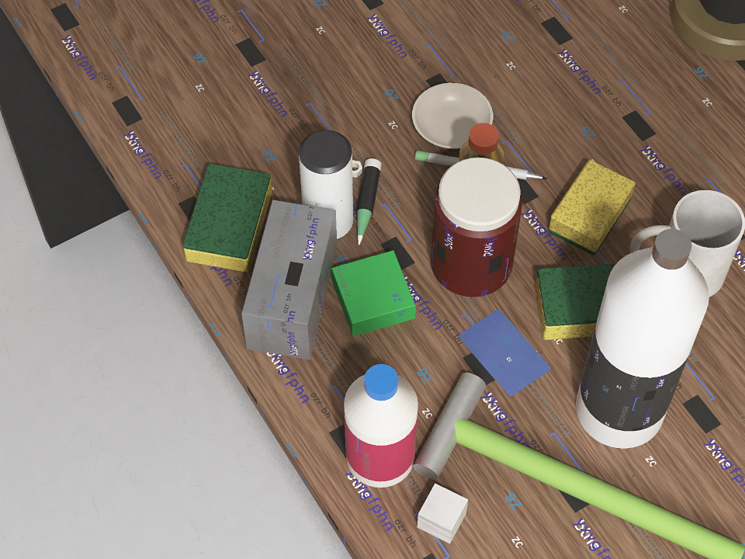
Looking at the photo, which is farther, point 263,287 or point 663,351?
point 263,287

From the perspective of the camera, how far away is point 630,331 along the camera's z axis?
130.7 centimetres

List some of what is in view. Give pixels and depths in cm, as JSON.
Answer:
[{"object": "can", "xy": [328, 175], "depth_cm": 150.8}, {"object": "card", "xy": [504, 352], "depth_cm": 155.1}]

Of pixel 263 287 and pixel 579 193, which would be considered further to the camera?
pixel 579 193

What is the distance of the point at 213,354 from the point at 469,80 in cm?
87.9

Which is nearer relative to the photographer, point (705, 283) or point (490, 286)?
point (705, 283)

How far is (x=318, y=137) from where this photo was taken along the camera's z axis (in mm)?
1522

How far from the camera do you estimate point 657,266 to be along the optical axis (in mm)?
1262

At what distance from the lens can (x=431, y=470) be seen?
1.46m

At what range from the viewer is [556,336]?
5.094 ft

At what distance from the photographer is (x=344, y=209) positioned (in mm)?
1573

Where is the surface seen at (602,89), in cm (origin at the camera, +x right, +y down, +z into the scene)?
(25.9, -21.4, 172.0)

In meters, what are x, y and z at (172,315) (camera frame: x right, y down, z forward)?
(-0.325, 0.059, 2.483)

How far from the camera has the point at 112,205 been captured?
8.358 ft

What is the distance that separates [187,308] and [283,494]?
364mm

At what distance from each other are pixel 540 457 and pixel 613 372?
0.444 feet

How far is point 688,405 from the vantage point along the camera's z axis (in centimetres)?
152.2

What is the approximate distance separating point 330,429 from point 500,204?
0.911 ft
